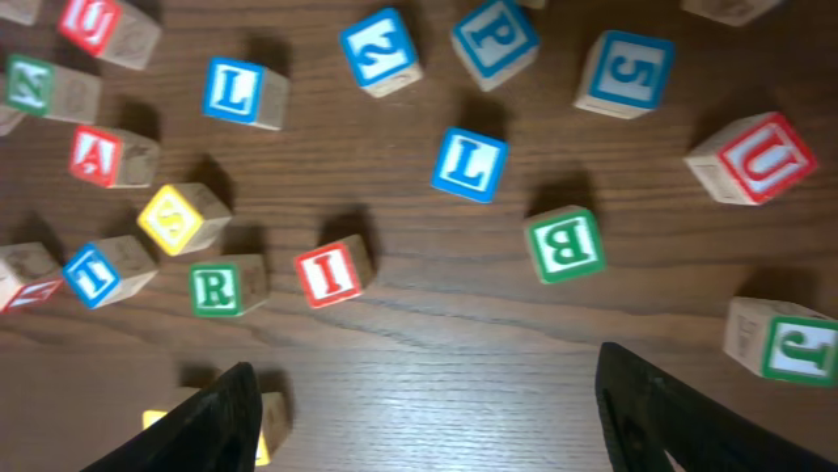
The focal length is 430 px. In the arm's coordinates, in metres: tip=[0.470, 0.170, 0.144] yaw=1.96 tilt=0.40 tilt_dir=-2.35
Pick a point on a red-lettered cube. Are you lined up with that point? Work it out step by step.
Red-lettered cube: pixel (754, 159)
Spot straight below the gripper: (459, 278)
Offset right in the picture ≈ 0.130 m
Offset up in the picture ≈ 0.062 m
Picture right, in the arm's axes = (cos(yaw), sin(yaw)) = (cos(1.96), sin(1.96)) = (-0.379, 0.925)
Picture up, in the arm's axes = (-sin(yaw), cos(yaw)) = (-0.925, -0.379)
Move = offset right × picture right + offset up × picture up = 0.130 × (-0.379, 0.925) + 0.062 × (-0.925, -0.379) = (-0.107, 0.097) m
Target = tip + move = (0.470, 0.170) + (-0.107, 0.097) = (0.363, 0.267) m
Length of the move = √((-0.107)² + 0.097²) = 0.144 m
Lined up (within 0.02 m)? 0.144 ≥ 0.02, so no
